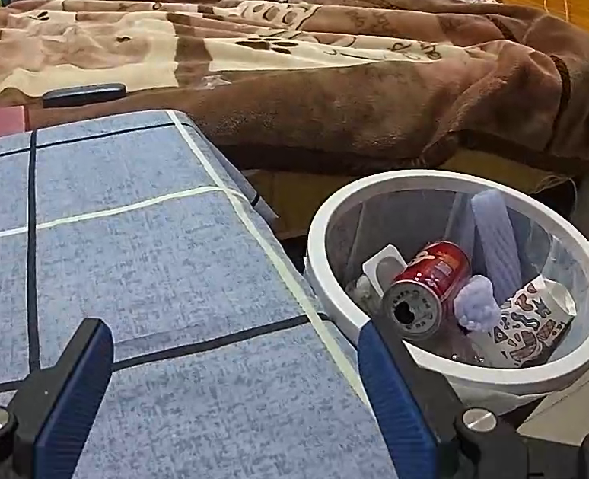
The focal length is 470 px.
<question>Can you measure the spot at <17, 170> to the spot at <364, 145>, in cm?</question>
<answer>50.6</answer>
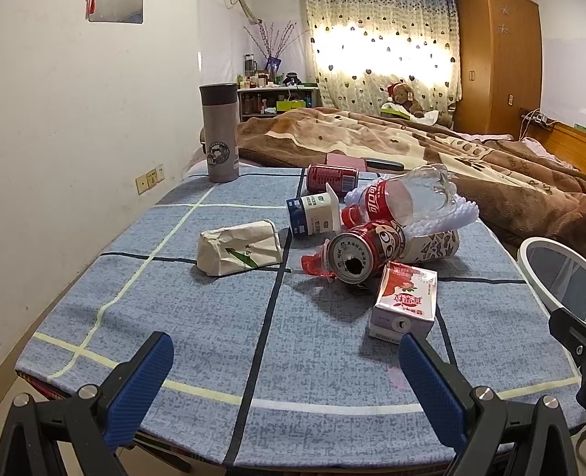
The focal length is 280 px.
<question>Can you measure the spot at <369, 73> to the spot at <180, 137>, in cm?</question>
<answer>187.5</answer>
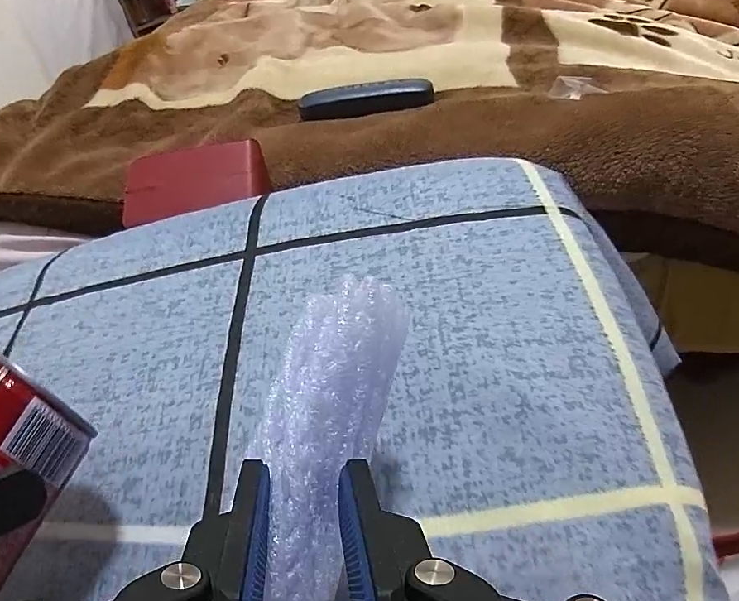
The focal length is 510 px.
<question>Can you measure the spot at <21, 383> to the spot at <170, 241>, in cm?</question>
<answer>17.7</answer>
